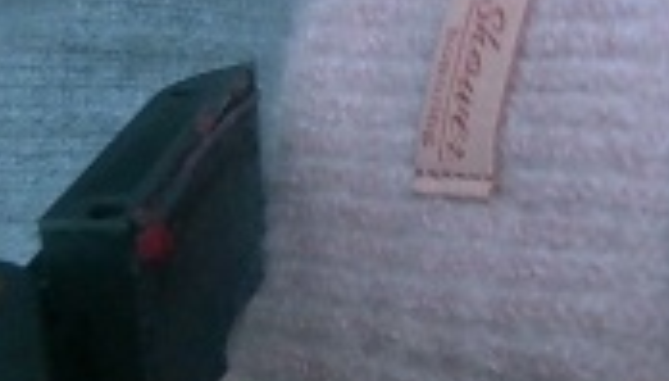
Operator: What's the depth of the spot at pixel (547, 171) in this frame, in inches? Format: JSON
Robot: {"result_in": 3.8}
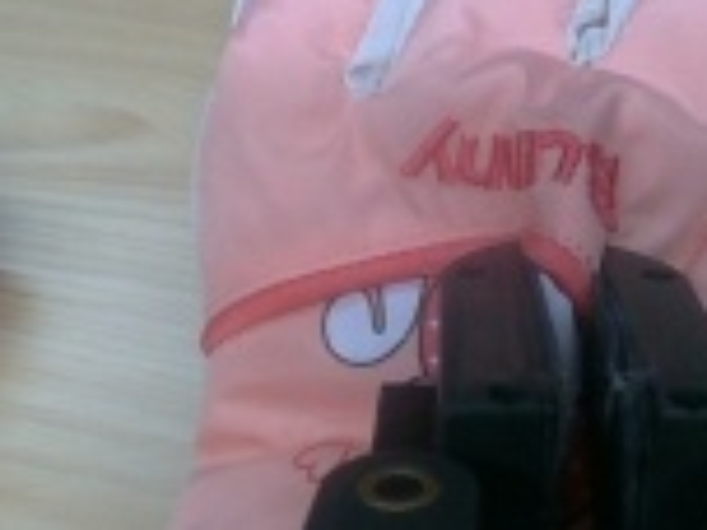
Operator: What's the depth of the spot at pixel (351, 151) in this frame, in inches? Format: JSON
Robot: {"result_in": 5.4}
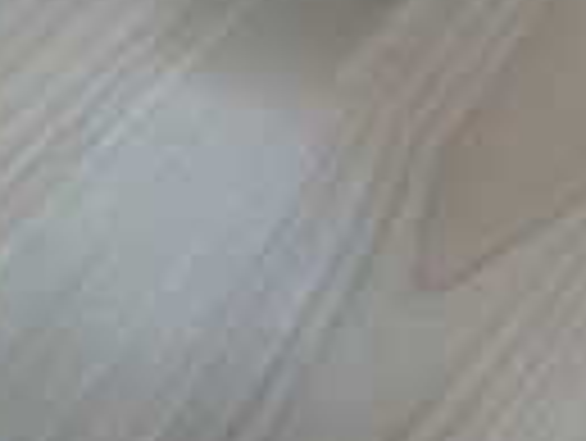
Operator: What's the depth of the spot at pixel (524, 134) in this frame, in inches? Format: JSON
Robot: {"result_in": 6.0}
